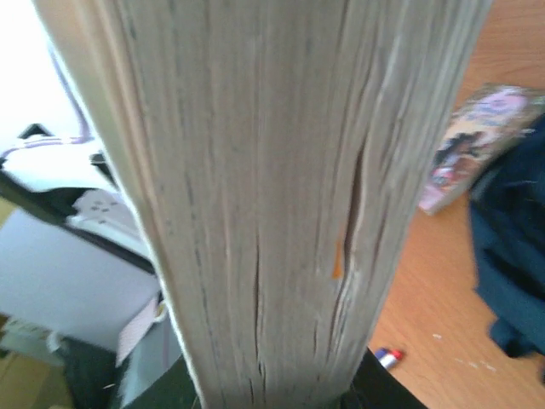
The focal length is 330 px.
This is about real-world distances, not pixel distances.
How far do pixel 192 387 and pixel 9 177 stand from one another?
495mm

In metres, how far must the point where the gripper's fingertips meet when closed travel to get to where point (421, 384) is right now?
0.31

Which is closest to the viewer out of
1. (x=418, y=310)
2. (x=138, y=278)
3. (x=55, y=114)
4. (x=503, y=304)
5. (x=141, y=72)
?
(x=141, y=72)

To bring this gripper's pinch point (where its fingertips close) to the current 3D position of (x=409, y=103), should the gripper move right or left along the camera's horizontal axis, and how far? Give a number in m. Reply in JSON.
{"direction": "right", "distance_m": 0.020}

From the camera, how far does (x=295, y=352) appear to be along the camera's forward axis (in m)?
0.06

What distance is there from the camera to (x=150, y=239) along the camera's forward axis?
5.2 centimetres

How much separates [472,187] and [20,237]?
958 mm

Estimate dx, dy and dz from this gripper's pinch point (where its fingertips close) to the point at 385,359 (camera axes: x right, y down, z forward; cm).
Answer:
(12.2, 13.7, 26.9)

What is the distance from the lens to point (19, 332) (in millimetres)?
2721

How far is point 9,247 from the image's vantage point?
0.82 meters

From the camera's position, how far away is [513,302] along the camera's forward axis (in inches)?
10.38

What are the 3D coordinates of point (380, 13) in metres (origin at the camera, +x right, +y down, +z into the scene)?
(0.015, -0.026, 0.045)

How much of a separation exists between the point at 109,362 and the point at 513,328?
107.3 centimetres

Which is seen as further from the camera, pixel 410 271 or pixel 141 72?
pixel 410 271

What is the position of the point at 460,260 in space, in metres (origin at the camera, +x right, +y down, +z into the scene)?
(0.209, 0.063, 0.371)

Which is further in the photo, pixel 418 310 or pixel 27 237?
pixel 27 237

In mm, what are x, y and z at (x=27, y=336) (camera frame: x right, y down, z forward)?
(-2042, 1099, 2745)

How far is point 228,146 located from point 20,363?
135.73 inches

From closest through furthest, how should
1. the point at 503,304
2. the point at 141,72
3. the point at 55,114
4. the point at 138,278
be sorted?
the point at 141,72 → the point at 503,304 → the point at 55,114 → the point at 138,278

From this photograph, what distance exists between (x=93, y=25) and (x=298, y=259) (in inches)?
1.74

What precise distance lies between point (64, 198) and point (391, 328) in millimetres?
475

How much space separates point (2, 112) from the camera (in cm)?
68.9

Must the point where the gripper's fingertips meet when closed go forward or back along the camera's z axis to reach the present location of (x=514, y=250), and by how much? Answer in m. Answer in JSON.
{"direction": "forward", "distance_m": 0.183}

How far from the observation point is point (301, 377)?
0.206ft

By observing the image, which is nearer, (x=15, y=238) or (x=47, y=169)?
(x=47, y=169)

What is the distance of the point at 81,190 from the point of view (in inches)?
19.56

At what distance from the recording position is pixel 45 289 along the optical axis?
888 millimetres
